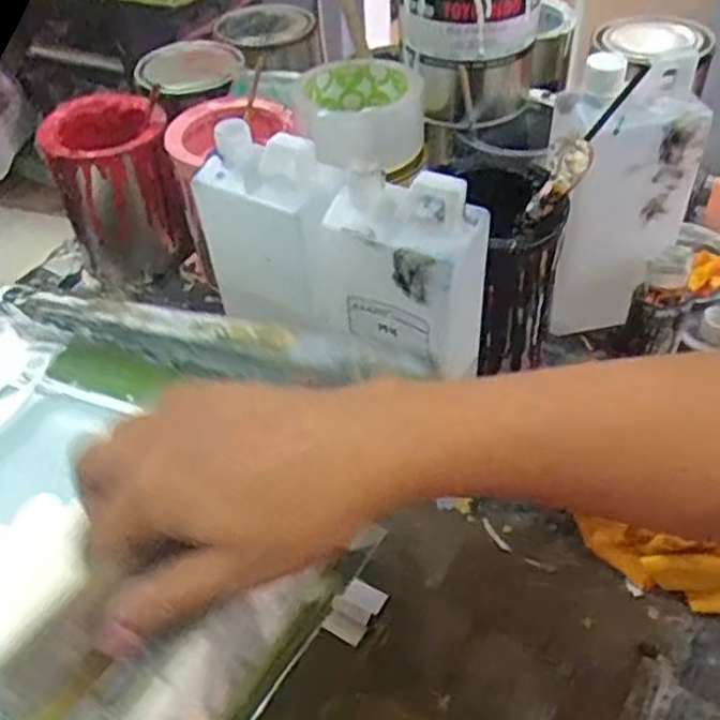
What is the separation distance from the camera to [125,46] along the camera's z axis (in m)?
1.618

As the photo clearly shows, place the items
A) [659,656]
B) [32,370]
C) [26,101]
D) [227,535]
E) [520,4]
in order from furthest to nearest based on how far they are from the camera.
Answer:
[26,101], [32,370], [520,4], [659,656], [227,535]

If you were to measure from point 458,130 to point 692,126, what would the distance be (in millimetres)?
176

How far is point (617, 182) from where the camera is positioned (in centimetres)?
54.0

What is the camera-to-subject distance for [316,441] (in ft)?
0.945

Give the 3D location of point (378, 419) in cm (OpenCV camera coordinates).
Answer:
(0.7, 2.2, 28.8)

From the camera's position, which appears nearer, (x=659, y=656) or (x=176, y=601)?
(x=176, y=601)

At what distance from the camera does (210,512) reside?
28.4cm

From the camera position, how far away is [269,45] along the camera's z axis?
2.486 feet

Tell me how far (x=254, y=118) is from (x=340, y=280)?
238 millimetres

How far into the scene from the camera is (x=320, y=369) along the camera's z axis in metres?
0.454

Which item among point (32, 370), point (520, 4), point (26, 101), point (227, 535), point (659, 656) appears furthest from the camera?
point (26, 101)

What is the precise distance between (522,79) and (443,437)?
43.0 centimetres

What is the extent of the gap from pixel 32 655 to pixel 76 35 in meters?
1.684

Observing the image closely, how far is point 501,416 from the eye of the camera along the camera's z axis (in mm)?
298

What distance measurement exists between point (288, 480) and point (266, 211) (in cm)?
25.5

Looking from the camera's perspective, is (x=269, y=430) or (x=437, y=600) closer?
(x=269, y=430)

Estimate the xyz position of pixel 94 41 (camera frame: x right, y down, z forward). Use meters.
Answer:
(-0.574, -0.690, 1.650)

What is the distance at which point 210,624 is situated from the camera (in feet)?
1.053

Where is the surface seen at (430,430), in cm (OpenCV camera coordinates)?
(2.6, 2.6, 28.8)

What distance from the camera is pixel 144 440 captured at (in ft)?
1.046

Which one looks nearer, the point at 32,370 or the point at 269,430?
the point at 269,430

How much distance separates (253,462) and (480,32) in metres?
0.400
